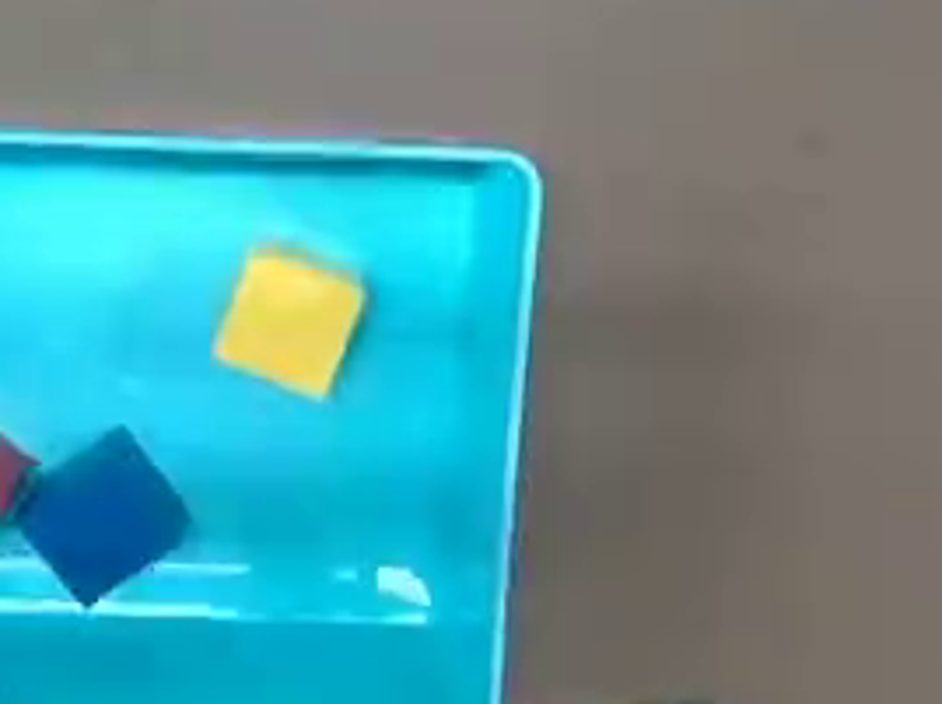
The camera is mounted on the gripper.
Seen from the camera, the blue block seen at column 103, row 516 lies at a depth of 56.8 centimetres.
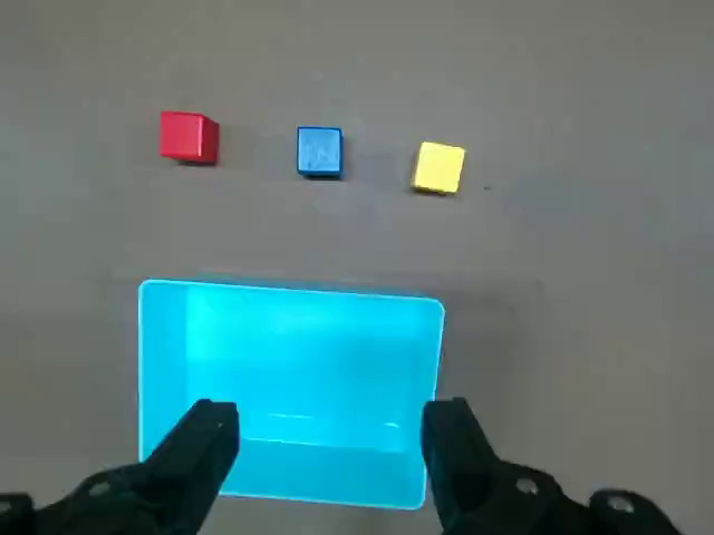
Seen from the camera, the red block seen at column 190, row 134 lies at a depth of 47.8 centimetres.
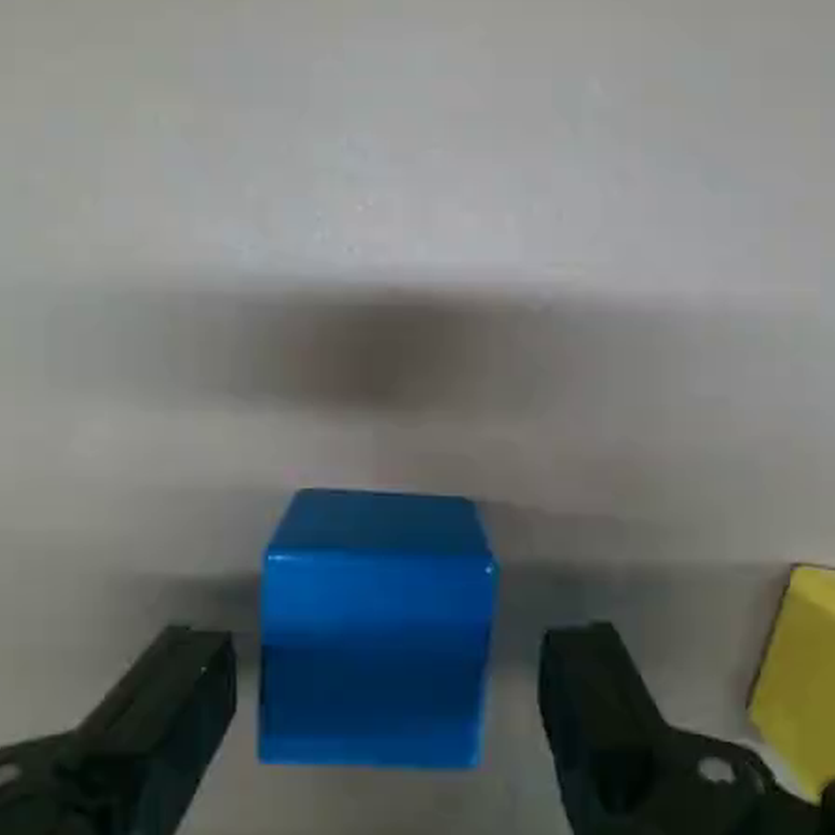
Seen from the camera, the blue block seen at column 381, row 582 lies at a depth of 14.9 centimetres.
